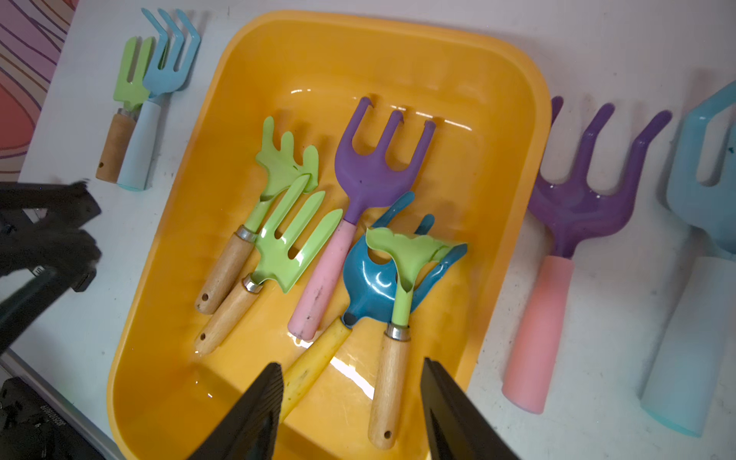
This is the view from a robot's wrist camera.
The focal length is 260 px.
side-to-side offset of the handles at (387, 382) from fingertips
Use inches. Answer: Roughly 0.9 inches right.
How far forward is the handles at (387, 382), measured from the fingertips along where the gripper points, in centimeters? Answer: The handles at (387, 382) is 7.1 centimeters ahead.
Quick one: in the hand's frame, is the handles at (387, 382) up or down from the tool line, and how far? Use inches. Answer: It's 4.2 inches down in the gripper's frame.
